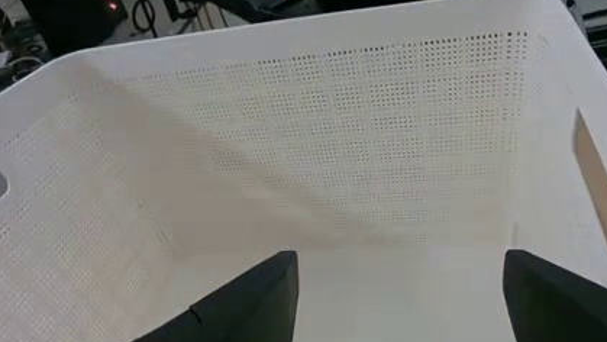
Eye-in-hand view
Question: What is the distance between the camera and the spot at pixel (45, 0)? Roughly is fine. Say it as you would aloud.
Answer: three thousand seven hundred forty-six millimetres

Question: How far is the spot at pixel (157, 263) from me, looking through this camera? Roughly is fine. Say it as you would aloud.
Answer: four hundred forty-one millimetres

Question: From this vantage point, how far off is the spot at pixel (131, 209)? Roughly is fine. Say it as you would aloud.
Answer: four hundred twenty millimetres

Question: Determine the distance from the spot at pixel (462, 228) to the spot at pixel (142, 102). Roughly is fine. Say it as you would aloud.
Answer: two hundred seventy-two millimetres

